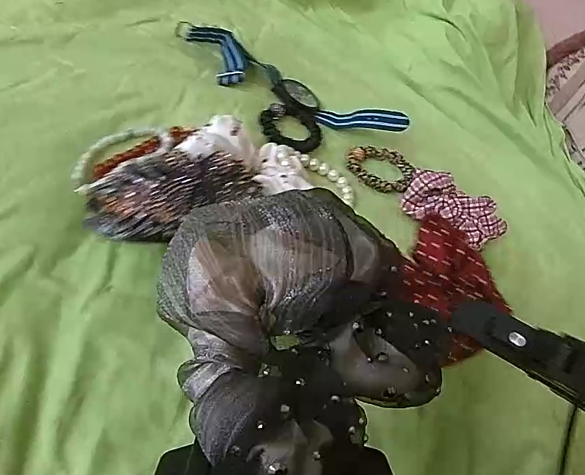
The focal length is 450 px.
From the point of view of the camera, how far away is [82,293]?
0.20 m

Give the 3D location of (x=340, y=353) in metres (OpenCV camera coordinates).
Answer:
(0.011, 0.026, 0.100)

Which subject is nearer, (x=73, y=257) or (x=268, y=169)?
(x=73, y=257)

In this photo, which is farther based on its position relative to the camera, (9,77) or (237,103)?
(237,103)

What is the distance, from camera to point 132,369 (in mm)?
189

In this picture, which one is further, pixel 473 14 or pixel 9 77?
pixel 473 14

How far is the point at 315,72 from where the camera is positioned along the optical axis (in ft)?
1.43

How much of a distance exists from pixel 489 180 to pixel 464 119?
0.09 metres

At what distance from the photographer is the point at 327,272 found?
0.323 feet

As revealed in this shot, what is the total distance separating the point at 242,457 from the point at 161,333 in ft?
0.46

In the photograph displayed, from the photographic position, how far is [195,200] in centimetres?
22.2

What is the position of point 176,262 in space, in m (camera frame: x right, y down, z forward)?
(-0.027, 0.006, 0.102)

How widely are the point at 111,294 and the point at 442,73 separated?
467 millimetres

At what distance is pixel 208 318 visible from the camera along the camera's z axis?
0.09 meters

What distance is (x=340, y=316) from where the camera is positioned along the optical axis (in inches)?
3.94

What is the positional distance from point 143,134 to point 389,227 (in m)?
0.19

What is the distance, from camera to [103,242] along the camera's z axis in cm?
22.3
